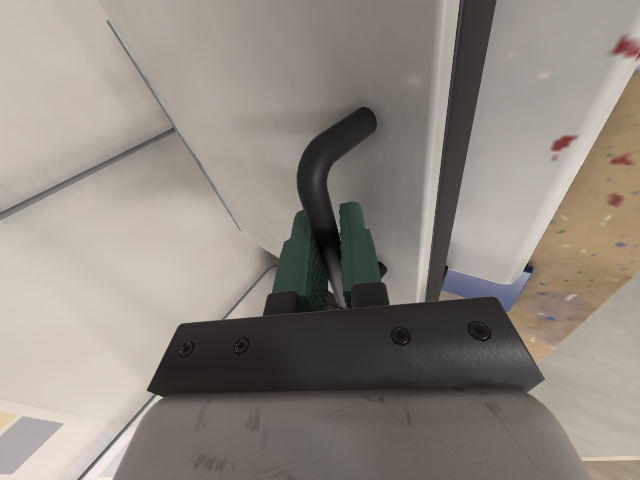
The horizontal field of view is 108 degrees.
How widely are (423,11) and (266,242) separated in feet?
0.965

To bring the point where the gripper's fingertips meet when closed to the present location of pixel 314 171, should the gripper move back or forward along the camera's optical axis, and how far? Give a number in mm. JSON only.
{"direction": "back", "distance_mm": 47}

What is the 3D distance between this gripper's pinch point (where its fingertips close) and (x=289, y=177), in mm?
68

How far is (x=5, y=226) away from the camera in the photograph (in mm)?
332

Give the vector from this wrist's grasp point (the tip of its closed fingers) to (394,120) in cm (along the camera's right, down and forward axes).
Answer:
(2.2, -4.3, -3.9)

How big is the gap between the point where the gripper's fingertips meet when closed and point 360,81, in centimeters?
7.1

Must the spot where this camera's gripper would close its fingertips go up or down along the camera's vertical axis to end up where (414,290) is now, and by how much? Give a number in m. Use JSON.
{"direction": "down", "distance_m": 0.038}

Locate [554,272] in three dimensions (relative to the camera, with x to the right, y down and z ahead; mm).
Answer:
(288, 40, 288)

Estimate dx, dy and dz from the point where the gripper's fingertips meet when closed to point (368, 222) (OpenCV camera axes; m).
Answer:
(0.022, -0.007, 0.014)

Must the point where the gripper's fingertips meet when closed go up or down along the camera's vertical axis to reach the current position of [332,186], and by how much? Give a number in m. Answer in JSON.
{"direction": "up", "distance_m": 0.029}

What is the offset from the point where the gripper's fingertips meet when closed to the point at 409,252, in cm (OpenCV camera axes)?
(4.5, 1.1, 0.5)

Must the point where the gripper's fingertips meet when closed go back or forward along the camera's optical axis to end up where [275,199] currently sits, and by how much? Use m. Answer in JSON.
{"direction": "forward", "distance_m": 0.086}

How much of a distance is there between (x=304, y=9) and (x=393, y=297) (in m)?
0.175

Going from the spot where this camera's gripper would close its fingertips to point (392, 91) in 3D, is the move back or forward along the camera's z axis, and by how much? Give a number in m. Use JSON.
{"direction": "back", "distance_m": 0.045}

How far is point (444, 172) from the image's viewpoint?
0.107 meters

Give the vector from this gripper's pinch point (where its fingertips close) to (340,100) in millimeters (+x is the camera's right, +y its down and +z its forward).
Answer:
(1, -57, -28)

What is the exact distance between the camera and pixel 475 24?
0.079 m

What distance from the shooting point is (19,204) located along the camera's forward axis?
323 millimetres

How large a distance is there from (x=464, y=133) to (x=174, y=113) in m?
0.280

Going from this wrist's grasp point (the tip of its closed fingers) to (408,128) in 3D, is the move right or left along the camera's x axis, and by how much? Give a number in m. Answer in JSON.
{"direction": "right", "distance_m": 0.027}
